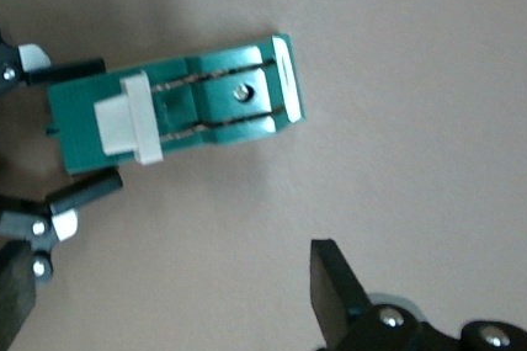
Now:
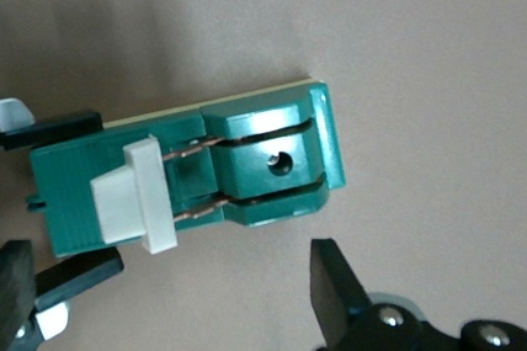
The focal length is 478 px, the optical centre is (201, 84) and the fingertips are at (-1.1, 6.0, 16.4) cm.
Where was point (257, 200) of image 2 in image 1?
[226, 124]
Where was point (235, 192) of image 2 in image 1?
[209, 118]
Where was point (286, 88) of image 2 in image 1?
[256, 39]
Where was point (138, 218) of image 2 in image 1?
[131, 136]
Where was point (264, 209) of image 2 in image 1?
[232, 132]
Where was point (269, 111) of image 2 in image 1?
[236, 51]
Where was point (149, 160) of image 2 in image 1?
[140, 89]
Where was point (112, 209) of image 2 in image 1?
[111, 128]
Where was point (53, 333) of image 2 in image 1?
[66, 235]
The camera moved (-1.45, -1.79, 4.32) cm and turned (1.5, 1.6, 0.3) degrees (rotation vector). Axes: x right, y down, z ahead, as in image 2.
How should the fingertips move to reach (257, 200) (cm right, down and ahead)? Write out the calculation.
Match in image 1: (226, 124)
Lens distortion: small
Corrected for the turn = (226, 124) rotated by (-1.5, -1.6, -0.3) degrees = (213, 136)
Shift in y = 136 − 200 = -64 px
Pixels from centre = 136 − 84 = 52 px
Depth = (focal length × move down − pixels from centre × move ahead) / shift = (478 × (-1.79) − 52 × 4.32) / (-64) = (-855.62 − 224.64) / (-64) = -1080.26 / (-64) = 16.9 cm
Right of the camera = (x − centre x) × depth / focal length = (257 − 201) × 16.9 / 478 = 2.0 cm
Down from the camera = (y − centre y) × depth / focal length = (200 − 84) × 16.9 / 478 = 4.1 cm
Offset = (right, down, depth) − fingertips = (2.0, 4.1, 16.9) − (-1.1, 6.0, 16.4) = (3.1, -1.9, 0.5) cm
If I closed now, would that point be between the fingertips? maybe
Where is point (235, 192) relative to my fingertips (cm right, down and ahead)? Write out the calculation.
Match in image 1: (209, 118)
Lens distortion: small
Corrected for the turn = (209, 118) rotated by (-1.5, -1.6, -0.3) degrees = (196, 131)
Shift in y = 131 − 192 = -61 px
Pixels from centre = 131 − 84 = 47 px
Depth = (focal length × move down − pixels from centre × move ahead) / shift = (478 × (-1.79) − 47 × 4.32) / (-61) = (-855.62 − 203.04) / (-61) = -1058.66 / (-61) = 17.4 cm
Right of the camera = (x − centre x) × depth / focal length = (235 − 201) × 17.4 / 478 = 1.2 cm
Down from the camera = (y − centre y) × depth / focal length = (192 − 84) × 17.4 / 478 = 3.9 cm
Offset = (right, down, depth) − fingertips = (1.2, 3.9, 17.4) − (-1.1, 6.0, 16.4) = (2.3, -2.1, 1.0) cm
If I closed now, would that point be between the fingertips? no
